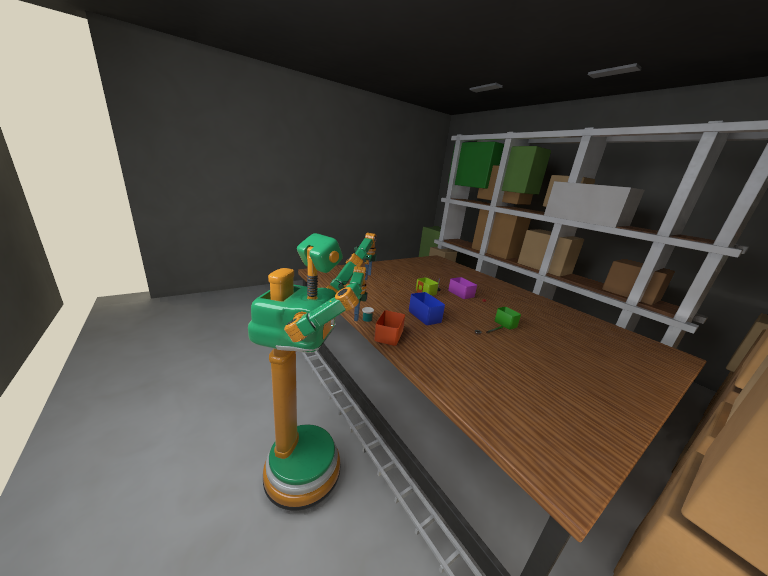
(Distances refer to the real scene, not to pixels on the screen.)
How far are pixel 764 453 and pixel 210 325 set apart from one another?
11.672ft

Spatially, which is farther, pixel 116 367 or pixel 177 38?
pixel 177 38

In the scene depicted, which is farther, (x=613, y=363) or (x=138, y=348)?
(x=138, y=348)

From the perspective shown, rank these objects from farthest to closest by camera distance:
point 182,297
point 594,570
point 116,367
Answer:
1. point 182,297
2. point 116,367
3. point 594,570

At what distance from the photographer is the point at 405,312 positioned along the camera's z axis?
1.955 m

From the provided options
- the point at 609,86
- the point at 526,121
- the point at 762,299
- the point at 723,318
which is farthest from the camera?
the point at 526,121

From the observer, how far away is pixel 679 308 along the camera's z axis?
2.110 m

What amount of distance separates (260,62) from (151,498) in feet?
13.113

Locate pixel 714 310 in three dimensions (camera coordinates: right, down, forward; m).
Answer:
(3.149, 0.214, 2.719)

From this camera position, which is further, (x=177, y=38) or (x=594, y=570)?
(x=177, y=38)

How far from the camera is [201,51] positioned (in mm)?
2893

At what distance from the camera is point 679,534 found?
0.731m

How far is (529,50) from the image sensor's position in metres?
2.295

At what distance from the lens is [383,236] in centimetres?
500.6

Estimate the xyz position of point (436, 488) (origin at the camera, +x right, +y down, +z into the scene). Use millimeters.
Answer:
(246, 938, 1335)

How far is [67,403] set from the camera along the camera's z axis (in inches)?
76.49

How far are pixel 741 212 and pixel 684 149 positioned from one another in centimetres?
138.7

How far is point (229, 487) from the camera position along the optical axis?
1.550m

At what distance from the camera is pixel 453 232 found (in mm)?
4018

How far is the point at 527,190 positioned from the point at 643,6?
58.24 inches

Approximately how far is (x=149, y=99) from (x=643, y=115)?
16.343 ft

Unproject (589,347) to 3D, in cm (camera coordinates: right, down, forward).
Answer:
(126.4, 36.6, 175.5)

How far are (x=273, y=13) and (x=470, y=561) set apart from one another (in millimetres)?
3569
